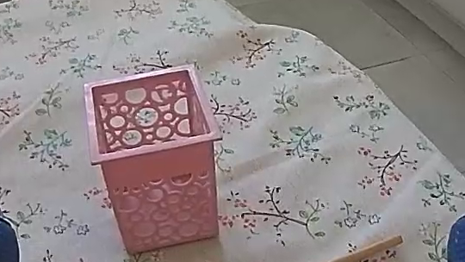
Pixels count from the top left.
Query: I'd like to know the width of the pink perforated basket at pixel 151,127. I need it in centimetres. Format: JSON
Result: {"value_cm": 6.8}
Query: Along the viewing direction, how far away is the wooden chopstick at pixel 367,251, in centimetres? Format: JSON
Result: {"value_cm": 35.0}
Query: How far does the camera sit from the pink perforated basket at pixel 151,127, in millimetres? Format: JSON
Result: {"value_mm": 375}
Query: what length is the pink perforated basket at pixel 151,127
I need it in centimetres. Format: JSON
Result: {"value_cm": 12.0}
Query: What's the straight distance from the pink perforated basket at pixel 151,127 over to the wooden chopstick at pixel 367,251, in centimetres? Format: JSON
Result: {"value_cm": 17.6}
